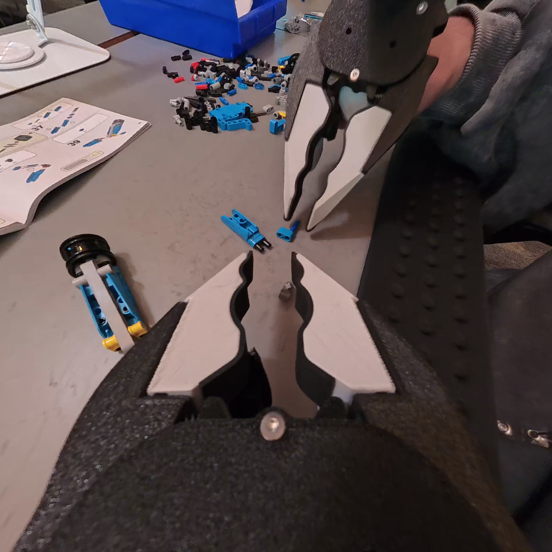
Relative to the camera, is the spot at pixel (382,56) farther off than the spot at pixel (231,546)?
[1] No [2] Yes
2
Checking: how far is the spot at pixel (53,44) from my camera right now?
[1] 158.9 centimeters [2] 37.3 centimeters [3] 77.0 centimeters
2
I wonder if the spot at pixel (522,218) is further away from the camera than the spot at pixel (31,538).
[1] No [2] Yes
2
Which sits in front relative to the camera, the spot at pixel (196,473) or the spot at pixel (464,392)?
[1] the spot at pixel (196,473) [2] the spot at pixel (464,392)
1
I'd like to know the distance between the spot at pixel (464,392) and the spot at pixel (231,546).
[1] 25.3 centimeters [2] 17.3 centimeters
2
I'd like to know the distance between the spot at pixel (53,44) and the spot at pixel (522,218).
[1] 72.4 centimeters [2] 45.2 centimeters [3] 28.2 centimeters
1
